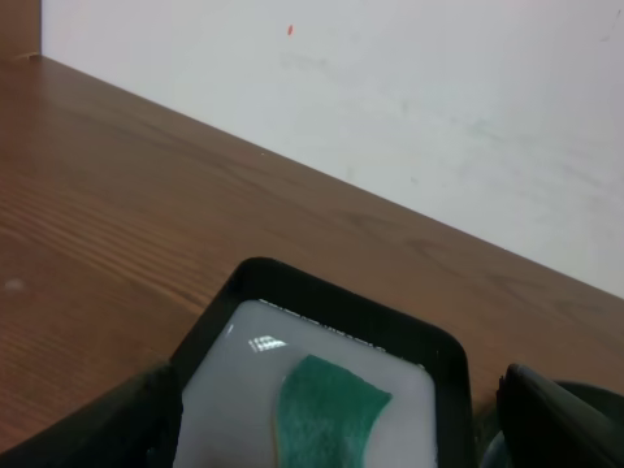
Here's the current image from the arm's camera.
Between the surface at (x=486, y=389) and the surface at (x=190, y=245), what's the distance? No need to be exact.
11 inches.
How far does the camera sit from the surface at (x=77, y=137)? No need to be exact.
19 inches.
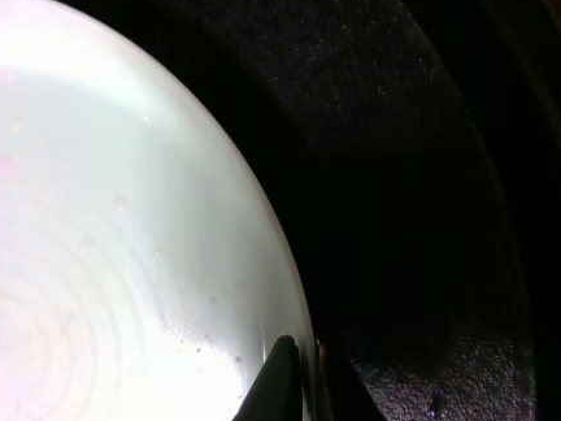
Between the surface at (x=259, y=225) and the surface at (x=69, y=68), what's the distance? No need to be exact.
3 inches.
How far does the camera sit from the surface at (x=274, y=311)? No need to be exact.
4 inches.
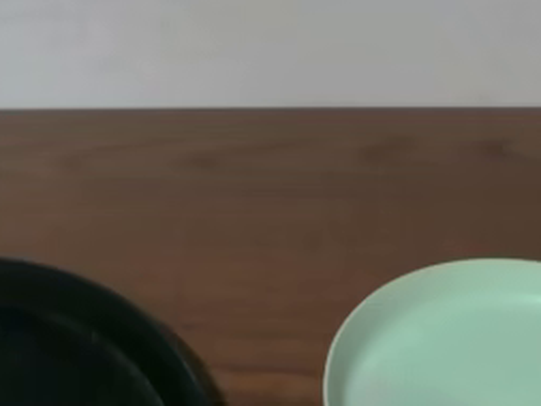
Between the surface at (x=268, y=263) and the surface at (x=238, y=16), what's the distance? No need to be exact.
10 inches.
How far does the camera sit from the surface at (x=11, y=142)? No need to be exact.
23 inches.
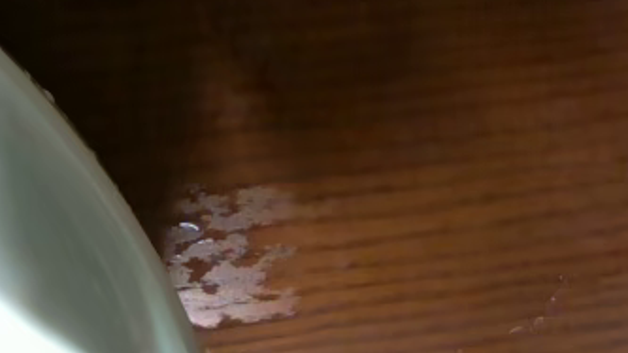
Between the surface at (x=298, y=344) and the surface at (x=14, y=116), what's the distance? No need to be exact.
3 inches.
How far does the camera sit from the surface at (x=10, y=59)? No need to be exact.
4 inches.
